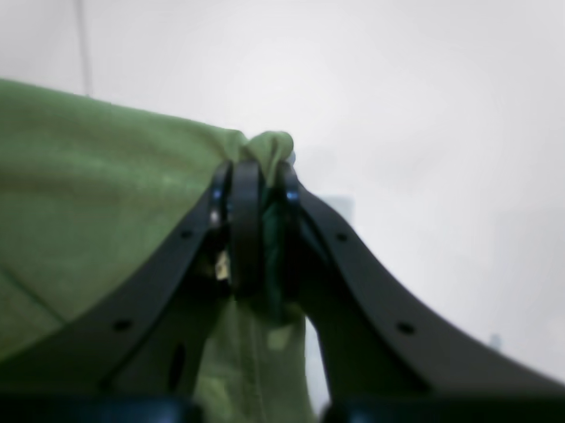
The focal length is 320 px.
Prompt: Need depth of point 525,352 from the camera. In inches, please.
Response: about 5.8 inches

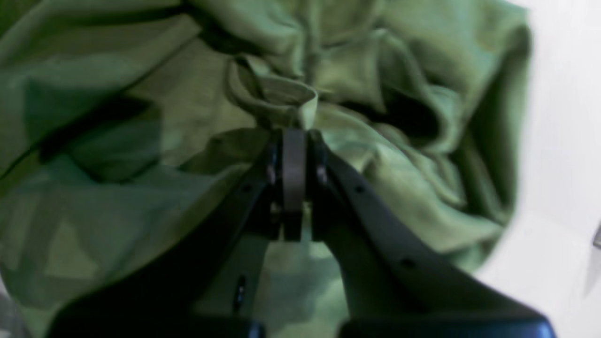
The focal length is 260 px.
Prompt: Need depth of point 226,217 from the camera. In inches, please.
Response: about 2.7 inches

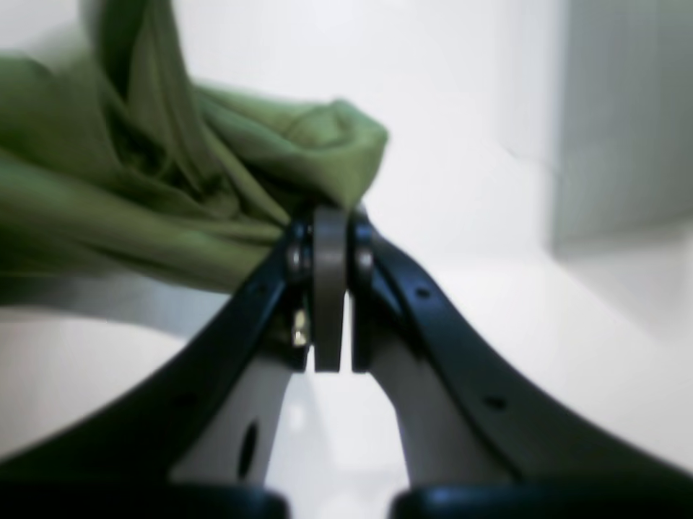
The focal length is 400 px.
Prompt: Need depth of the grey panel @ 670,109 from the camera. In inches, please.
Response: about 11.3 inches

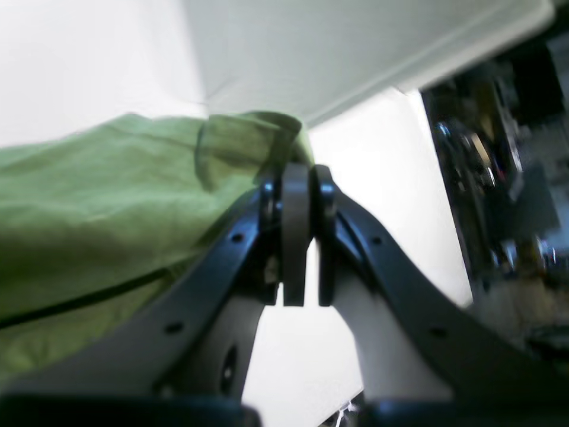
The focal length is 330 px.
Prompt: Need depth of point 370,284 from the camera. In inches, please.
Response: about 2.7 inches

